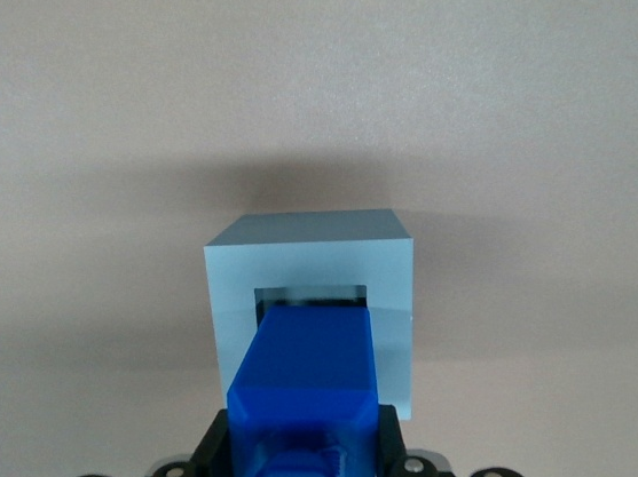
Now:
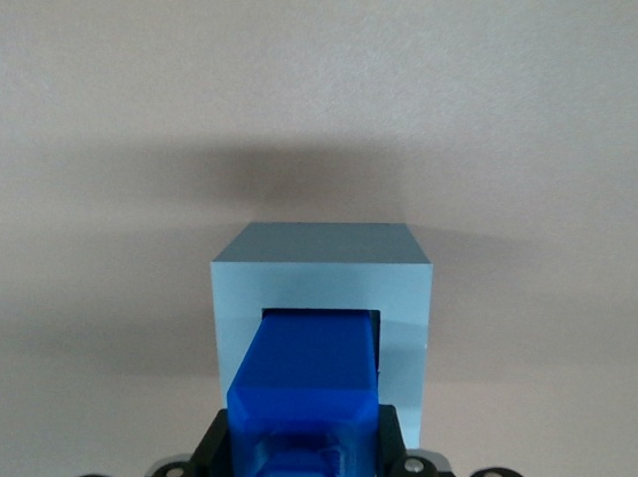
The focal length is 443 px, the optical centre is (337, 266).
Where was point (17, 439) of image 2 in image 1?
[21, 440]
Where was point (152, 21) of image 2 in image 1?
[124, 29]
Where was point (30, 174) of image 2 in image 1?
[18, 182]
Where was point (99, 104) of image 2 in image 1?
[79, 111]
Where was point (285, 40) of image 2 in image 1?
[250, 39]
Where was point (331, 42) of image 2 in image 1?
[294, 39]
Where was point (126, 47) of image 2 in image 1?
[101, 55]
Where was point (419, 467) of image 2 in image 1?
on the gripper
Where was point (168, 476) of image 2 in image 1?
on the gripper
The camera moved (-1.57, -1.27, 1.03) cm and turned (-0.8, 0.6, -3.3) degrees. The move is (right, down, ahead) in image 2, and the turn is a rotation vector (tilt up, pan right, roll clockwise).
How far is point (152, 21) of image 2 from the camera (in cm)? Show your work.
In image 1: (124, 29)
Lens distortion: small
Without the rotation = (124, 29) rotated by (0.8, -0.6, 3.3) degrees = (131, 8)
Parallax in x = 131 - 152 = -21 px
Pixels from centre = 131 - 337 = -206 px
Depth = (focal length * move right - pixels from centre * move ahead) / parallax = (443 * (-1.57) - (-206) * 1.03) / (-21) = (-695.51 - (-212.18)) / (-21) = -483.33 / (-21) = 23.0 cm
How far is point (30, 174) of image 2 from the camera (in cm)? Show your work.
In image 1: (18, 182)
Lens distortion: small
Without the rotation = (18, 182) rotated by (0.8, -0.6, 3.3) degrees = (16, 156)
Parallax in y = 156 - 174 = -18 px
Pixels from centre = 156 - 266 = -110 px
Depth = (focal length * move down - pixels from centre * move ahead) / parallax = (443 * (-1.27) - (-110) * 1.03) / (-18) = (-562.61 - (-113.3)) / (-18) = -449.31 / (-18) = 25.0 cm
